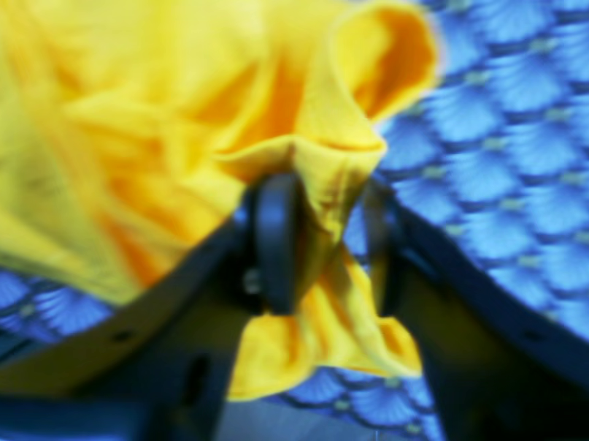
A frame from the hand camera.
Operator: Tell me: the spot at (518, 267) or the spot at (51, 304), which is nearer the camera?
Robot: the spot at (518, 267)
Operator: Check: the spot at (331, 423) nearer than 9 cm to camera? True or false?
Robot: false
Operator: camera to the spot at (567, 277) distance pls
Robot: 14.4 cm
Operator: More than 20 cm between the camera and the spot at (200, 270)? True or false?
Robot: false
Operator: Quick one: depth of the spot at (249, 109)?
Robot: 12.4 cm
Operator: please estimate depth for the spot at (394, 392)
Robot: 16.3 cm
Operator: Estimate how far the spot at (394, 392) lies from the spot at (249, 109) in the physical scene.
Robot: 14.8 cm
Operator: Between the spot at (567, 277) and the spot at (51, 304), how far is it?
Robot: 24.4 cm
